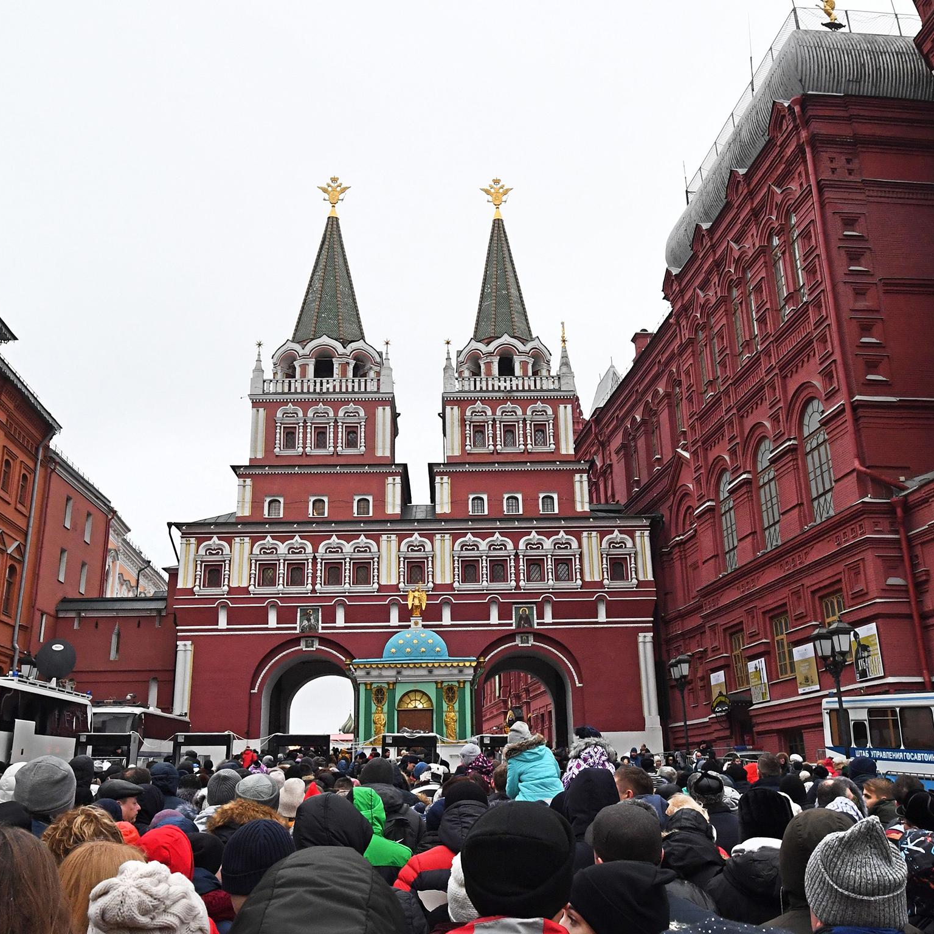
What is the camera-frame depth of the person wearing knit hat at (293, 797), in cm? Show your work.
Edge pixels: (300, 779), (281, 815)
Real span across the line of sight ≈ 29.9 cm
Apparent span = √((300 − 281)² + (815 − 779)²) = 41 px
Focal length ≈ 970 px
Distance = focal length × real span / apparent span = 970 × 29.9 / 41 = 707.4 cm
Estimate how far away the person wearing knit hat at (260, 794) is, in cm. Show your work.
Edge pixels: (235, 790), (279, 790)
Real span across the line of sight ≈ 31.6 cm
Apparent span = 279 − 235 = 44 px
Distance = focal length × real span / apparent span = 970 × 31.6 / 44 = 696.6 cm
